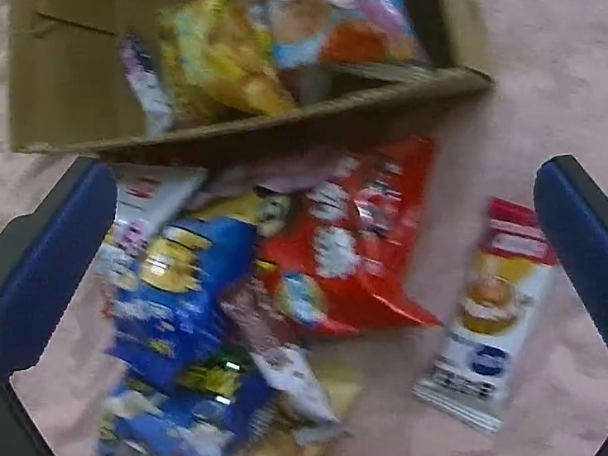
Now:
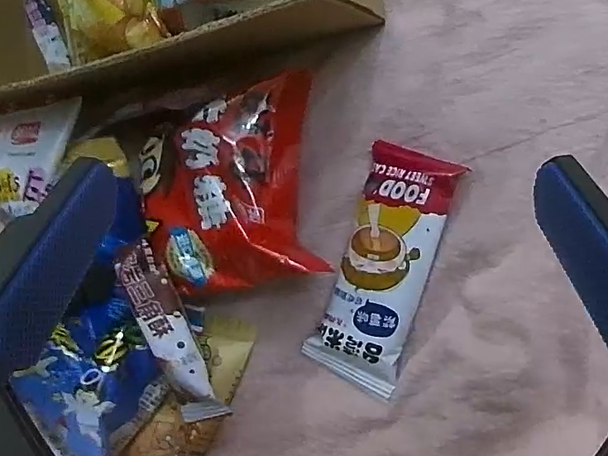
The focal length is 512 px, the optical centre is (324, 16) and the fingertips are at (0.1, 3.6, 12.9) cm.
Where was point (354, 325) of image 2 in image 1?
[468, 366]
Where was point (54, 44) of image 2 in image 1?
[152, 91]
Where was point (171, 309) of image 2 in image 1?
[287, 343]
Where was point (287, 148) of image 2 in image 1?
[410, 207]
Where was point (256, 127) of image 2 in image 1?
[382, 186]
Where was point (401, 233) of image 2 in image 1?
[515, 283]
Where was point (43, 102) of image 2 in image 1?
[167, 160]
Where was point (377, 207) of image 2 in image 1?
[495, 259]
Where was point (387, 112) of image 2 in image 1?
[501, 171]
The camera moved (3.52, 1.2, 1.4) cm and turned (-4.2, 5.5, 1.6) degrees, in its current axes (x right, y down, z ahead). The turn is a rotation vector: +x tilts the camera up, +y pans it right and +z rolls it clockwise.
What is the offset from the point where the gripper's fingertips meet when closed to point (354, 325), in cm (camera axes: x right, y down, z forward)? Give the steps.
Match in image 1: (468, 366)
Lens distortion: too large to triangulate
Depth by eye ≈ 17.2 cm
Right of the camera ≈ 1.2 cm
Down from the camera ≈ 12.0 cm
From the fingertips = (right, down, depth) - fingertips = (1.2, 12.0, 17.2) - (0.1, 3.6, 12.9) = (1.1, 8.4, 4.3) cm
Between the fingers? no
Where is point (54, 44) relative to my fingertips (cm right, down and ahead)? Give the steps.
Match in image 1: (152, 91)
Lens distortion: too large to triangulate
Depth by eye ≈ 31.6 cm
Right of the camera ≈ -18.6 cm
Down from the camera ≈ 1.9 cm
From the fingertips = (right, down, depth) - fingertips = (-18.6, 1.9, 31.6) - (0.1, 3.6, 12.9) = (-18.7, -1.7, 18.7) cm
Between the fingers? no
